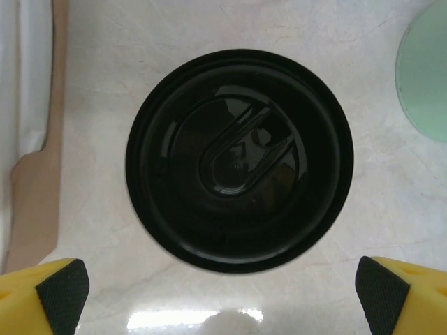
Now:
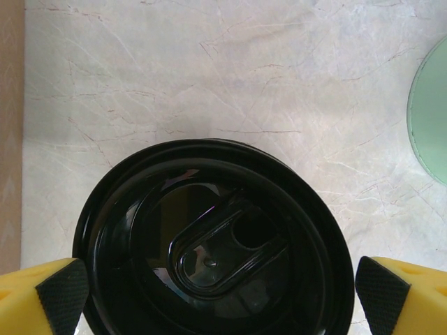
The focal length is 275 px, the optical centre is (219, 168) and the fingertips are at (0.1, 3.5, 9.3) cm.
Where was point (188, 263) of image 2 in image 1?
[216, 169]
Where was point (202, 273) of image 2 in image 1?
[229, 176]
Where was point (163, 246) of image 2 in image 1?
[194, 156]
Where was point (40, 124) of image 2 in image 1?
[80, 71]
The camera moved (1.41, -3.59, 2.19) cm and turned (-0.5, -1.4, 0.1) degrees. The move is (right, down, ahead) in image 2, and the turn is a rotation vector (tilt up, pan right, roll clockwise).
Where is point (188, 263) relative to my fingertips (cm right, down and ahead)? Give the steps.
In image 1: (216, 169)
Lens distortion: small
Without the rotation = (216, 169) rotated by (0.5, 1.4, -0.1) degrees = (223, 167)
Parallax in y = 167 − 263 = -96 px
Pixels from centre = 167 − 168 = -1 px
Depth = (focal length × move down − pixels from centre × move ahead) / parallax = (275 × (-3.59) − (-1) × 2.19) / (-96) = (-987.25 − (-2.19)) / (-96) = -985.06 / (-96) = 10.3 cm
Right of the camera = (x − centre x) × depth / focal length = (188 − 219) × 10.3 / 275 = -1.2 cm
Down from the camera = (y − centre y) × depth / focal length = (263 − 168) × 10.3 / 275 = 3.6 cm
From the fingertips = (right, down, depth) − fingertips = (-1.2, 3.6, 10.3) − (0.1, 3.5, 9.3) = (-1.3, 0.1, 1.0) cm
Between the fingers? maybe
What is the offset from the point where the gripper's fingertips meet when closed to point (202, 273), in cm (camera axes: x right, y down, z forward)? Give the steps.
In image 1: (229, 176)
Lens distortion: small
Without the rotation = (229, 176) rotated by (0.5, 1.4, -0.1) degrees = (236, 174)
Parallax in y = 174 − 273 = -99 px
Pixels from centre = 174 − 168 = 6 px
Depth = (focal length × move down − pixels from centre × move ahead) / parallax = (275 × (-3.59) − 6 × 2.19) / (-99) = (-987.25 − 13.14) / (-99) = -1000.39 / (-99) = 10.1 cm
Right of the camera = (x − centre x) × depth / focal length = (202 − 219) × 10.1 / 275 = -0.6 cm
Down from the camera = (y − centre y) × depth / focal length = (273 − 168) × 10.1 / 275 = 3.9 cm
From the fingertips = (right, down, depth) − fingertips = (-0.6, 3.9, 10.1) − (0.1, 3.5, 9.3) = (-0.7, 0.4, 0.8) cm
Between the fingers? maybe
